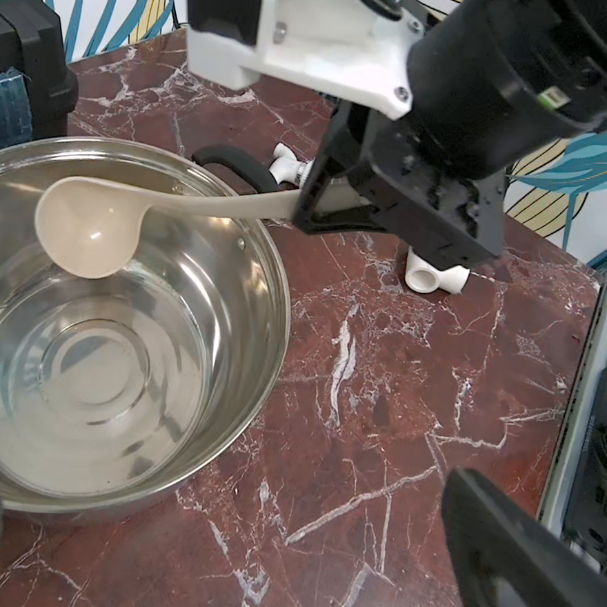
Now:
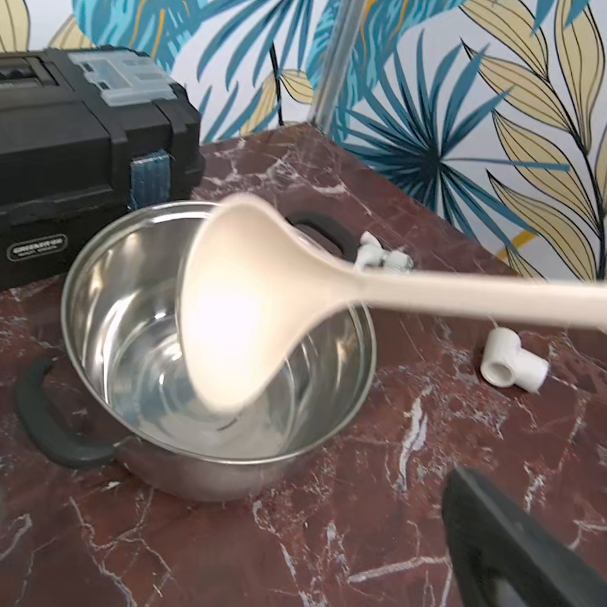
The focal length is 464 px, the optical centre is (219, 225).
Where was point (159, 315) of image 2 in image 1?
[41, 279]
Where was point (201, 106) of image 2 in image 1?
[72, 9]
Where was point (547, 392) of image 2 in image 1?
[468, 290]
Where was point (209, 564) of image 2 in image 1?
[127, 568]
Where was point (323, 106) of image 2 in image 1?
hidden
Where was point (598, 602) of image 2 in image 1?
on the gripper
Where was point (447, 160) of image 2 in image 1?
hidden
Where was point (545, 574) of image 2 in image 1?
on the gripper
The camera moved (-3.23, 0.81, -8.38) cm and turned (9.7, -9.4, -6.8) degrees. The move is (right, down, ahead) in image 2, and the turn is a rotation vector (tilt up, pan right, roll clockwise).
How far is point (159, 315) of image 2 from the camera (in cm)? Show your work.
Match in image 1: (41, 279)
Lens distortion: small
With the camera's turn undone = (41, 279) rotated by (-9.7, 9.4, 6.8) degrees = (110, 339)
Disparity in x = 110 - 159 = -49 px
Pixels from centre = 110 - 219 = -109 px
Depth = (focal length * move right - pixels from centre * move ahead) / disparity = (464 * (-3.23) - (-109) * (-8.38)) / (-49) = (-1498.72 - 913.42) / (-49) = -2412.14 / (-49) = 49.2 cm
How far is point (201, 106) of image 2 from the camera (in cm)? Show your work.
Match in image 1: (72, 9)
Lens distortion: small, but non-square pixels can throw off triangulation
Depth: about 81.5 cm
